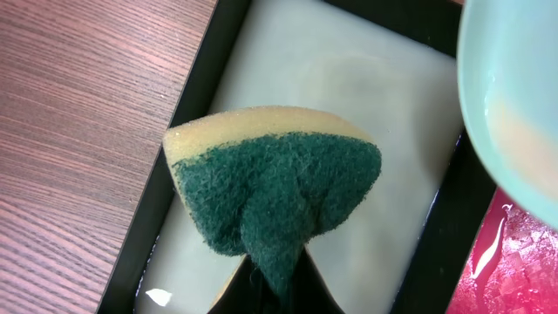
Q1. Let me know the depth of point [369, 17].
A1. Relative to the camera, point [369, 17] sits at a depth of 19.2 centimeters.

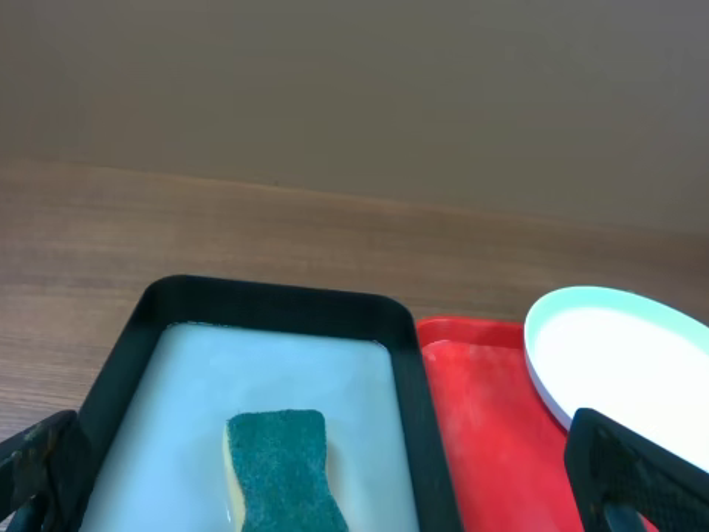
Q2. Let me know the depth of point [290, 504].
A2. Relative to the camera, point [290, 504] sits at a depth of 22.0 centimeters.

